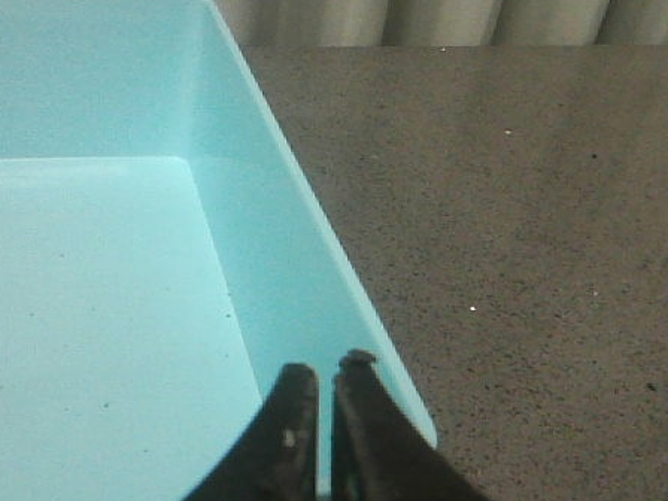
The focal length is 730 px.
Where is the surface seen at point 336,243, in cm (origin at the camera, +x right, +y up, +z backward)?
(0.1, 0.2, -23.4)

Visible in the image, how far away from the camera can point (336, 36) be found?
650mm

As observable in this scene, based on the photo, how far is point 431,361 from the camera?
1.141 feet

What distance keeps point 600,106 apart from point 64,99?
1.456ft

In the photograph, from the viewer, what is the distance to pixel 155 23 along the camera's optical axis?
37.6 cm

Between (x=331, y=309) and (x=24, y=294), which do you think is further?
(x=24, y=294)

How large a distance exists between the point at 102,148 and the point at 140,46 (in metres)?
0.065

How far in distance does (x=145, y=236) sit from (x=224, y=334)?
7.9 centimetres

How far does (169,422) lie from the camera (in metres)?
0.290

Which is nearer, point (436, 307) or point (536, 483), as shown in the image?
point (536, 483)

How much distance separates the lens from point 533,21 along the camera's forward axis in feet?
2.452

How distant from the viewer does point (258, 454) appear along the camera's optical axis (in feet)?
0.270

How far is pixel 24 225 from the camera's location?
0.366 metres

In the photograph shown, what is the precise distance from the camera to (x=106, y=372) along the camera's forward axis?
303 mm

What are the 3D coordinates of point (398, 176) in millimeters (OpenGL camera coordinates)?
(42, 48, -480)

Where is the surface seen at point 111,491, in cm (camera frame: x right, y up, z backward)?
(-7.9, -8.6, -26.3)

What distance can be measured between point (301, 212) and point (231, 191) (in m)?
0.095

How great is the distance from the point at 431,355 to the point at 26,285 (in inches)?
7.50

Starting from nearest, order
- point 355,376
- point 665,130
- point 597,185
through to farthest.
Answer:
1. point 355,376
2. point 597,185
3. point 665,130

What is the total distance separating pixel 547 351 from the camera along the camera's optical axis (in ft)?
1.211

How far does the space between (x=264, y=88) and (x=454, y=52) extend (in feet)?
0.697

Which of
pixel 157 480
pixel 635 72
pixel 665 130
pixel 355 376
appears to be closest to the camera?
pixel 355 376

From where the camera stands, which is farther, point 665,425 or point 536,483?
point 665,425
